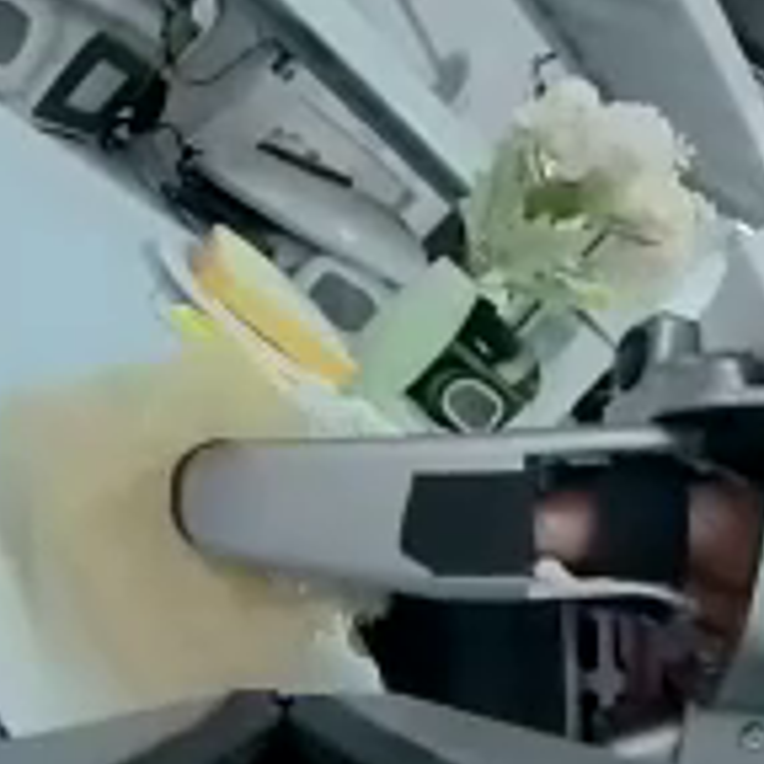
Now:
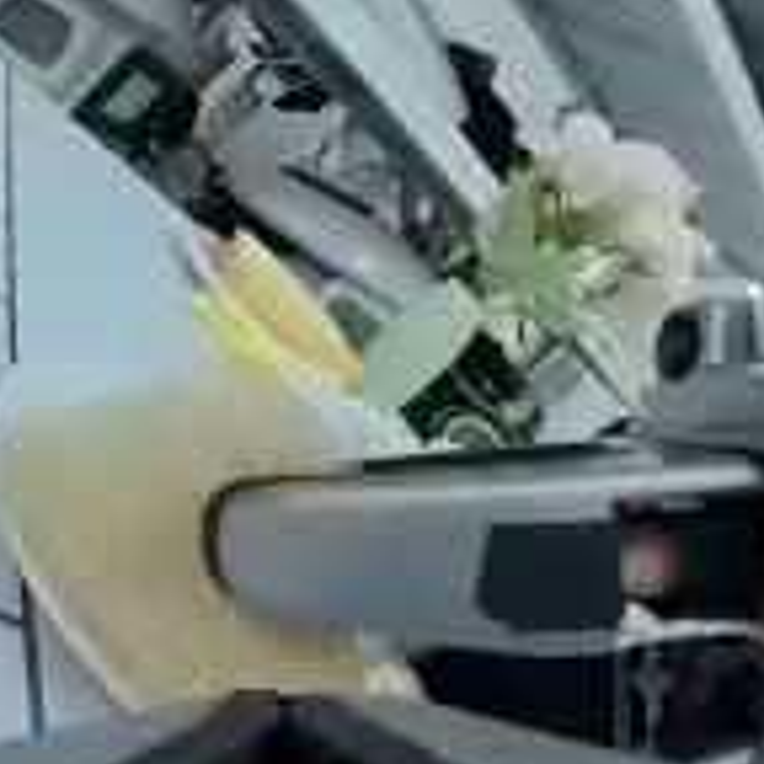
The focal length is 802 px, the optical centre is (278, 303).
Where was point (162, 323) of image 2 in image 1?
[141, 332]
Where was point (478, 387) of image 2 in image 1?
[474, 350]
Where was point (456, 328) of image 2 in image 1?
[452, 308]
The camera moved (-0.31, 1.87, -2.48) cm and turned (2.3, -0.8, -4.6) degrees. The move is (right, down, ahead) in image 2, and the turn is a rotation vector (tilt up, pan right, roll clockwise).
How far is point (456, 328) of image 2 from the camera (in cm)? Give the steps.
In image 1: (452, 308)
Lens distortion: small
Without the rotation = (452, 308) rotated by (-2.3, 0.8, 4.6) degrees = (462, 355)
Disparity in y = 355 - 328 = 27 px
Pixels from centre = 355 - 303 = 52 px
Depth = (focal length · move down - pixels from centre · move ahead) / disparity = (802 · 1.87 - 52 · (-2.48)) / 27 = (1499.74 - (-128.96)) / 27 = 1628.7 / 27 = 60.3 cm
